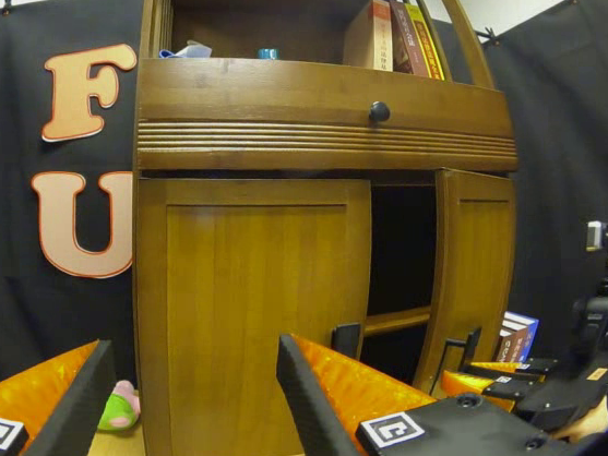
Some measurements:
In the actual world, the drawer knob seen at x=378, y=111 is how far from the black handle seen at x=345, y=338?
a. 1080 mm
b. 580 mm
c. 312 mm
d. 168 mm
c. 312 mm
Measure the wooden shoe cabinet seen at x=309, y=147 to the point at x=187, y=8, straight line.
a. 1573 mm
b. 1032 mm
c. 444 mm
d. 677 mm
d. 677 mm
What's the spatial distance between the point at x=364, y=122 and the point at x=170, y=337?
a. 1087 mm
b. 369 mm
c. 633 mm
b. 369 mm
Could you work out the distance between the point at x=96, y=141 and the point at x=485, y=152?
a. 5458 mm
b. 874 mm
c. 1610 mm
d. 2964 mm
b. 874 mm
